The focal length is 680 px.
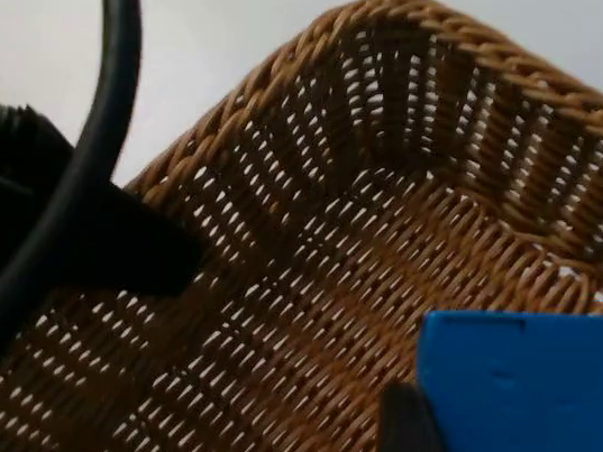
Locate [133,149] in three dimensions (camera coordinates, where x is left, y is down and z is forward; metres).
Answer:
(0.106, -0.048, 0.437)

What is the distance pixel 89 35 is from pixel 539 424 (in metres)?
0.447

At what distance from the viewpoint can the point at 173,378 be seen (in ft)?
0.989

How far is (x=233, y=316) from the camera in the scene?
31.1cm

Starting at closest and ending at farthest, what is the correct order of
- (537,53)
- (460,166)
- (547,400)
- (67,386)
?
(547,400) < (67,386) < (460,166) < (537,53)

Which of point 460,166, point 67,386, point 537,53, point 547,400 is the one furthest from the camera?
point 537,53

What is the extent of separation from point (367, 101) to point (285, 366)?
12.3 cm

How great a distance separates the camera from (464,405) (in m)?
0.109

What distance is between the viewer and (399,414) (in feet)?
0.331

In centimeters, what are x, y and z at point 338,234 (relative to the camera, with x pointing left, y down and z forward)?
(-1.8, 0.4, 32.4)

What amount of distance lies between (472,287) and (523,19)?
9.46 inches

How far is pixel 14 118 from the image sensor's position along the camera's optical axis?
19.2cm

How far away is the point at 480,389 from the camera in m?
0.110

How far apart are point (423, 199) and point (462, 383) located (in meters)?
0.224

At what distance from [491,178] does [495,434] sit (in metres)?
0.213

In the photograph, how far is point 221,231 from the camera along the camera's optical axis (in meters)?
0.283

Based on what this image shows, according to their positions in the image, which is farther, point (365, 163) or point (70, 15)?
point (70, 15)

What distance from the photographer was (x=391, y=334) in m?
0.300

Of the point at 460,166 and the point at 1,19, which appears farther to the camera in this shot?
the point at 1,19

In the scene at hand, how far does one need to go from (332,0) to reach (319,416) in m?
0.307

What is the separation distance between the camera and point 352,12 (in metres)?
0.274

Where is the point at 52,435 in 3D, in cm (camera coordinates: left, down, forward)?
(10.0, 8.4, 27.5)

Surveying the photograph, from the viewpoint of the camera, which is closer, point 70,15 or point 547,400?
point 547,400
